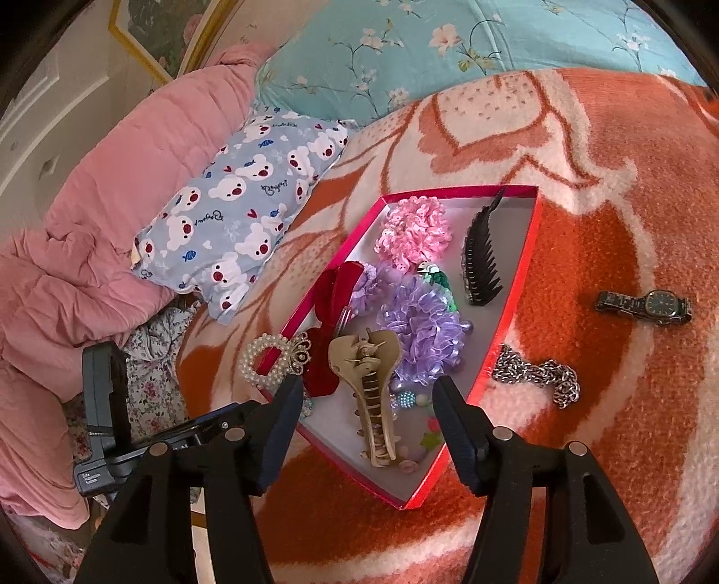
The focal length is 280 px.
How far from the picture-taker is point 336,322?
0.831 ft

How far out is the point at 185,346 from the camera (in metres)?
0.546

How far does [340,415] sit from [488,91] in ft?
1.726

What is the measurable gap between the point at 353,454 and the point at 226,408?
0.108 meters

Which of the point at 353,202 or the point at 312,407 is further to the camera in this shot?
the point at 353,202

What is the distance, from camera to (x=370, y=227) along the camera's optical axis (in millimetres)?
351

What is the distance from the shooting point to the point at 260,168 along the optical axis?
486 millimetres

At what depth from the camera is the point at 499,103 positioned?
1.073 feet

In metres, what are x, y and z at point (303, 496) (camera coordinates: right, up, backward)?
(-0.050, -0.152, -0.184)

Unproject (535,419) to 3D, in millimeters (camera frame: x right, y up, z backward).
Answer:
(111, -73, -145)

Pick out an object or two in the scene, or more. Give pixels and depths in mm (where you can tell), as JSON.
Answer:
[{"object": "red velvet bow", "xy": [330, 314], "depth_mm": 255}, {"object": "pink scrunchie", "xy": [415, 233], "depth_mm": 260}, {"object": "pearl hair tie", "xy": [264, 364]}, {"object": "orange-and-cream blanket", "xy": [607, 216]}, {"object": "purple scrunchie", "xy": [422, 329], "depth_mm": 187}, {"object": "wristwatch", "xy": [642, 306]}]

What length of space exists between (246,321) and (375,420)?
1.113 ft

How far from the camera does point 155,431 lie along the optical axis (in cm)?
52.0

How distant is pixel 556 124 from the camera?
0.263m

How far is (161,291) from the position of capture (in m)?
0.495

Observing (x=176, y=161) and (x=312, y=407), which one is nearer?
(x=312, y=407)

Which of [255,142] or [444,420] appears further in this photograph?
[255,142]

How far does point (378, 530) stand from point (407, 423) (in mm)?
81
